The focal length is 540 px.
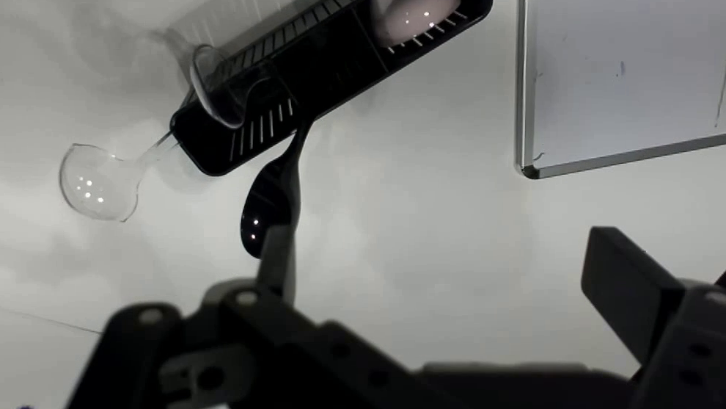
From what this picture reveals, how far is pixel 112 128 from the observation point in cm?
51.4

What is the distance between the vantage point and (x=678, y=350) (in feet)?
0.311

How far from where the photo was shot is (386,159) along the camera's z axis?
58.3cm

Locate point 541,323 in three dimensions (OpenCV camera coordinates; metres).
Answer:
(0.238, 0.159, 0.739)

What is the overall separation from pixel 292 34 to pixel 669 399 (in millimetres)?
377

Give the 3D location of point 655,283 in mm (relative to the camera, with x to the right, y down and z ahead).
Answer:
(68, 18, 130)

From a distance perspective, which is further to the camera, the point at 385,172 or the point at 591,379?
the point at 385,172

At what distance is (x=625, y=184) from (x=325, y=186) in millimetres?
358

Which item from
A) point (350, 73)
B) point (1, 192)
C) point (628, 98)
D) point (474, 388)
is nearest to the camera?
point (474, 388)

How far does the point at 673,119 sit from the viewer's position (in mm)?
620

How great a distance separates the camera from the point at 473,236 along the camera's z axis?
0.652m

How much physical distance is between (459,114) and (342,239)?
0.629 feet

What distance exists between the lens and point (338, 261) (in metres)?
0.636

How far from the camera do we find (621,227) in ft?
2.246

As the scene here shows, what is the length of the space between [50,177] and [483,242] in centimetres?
48.3

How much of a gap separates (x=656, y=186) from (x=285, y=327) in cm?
66.9

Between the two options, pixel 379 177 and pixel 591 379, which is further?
pixel 379 177

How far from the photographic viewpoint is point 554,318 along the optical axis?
2.426ft

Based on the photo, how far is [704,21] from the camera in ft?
1.862

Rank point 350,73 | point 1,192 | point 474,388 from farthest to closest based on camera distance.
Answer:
point 1,192 → point 350,73 → point 474,388

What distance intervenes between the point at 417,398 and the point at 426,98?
19.66 inches

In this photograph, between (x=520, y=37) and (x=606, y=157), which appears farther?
(x=606, y=157)

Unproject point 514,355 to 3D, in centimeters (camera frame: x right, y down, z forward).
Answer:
(20.6, 20.5, 75.5)
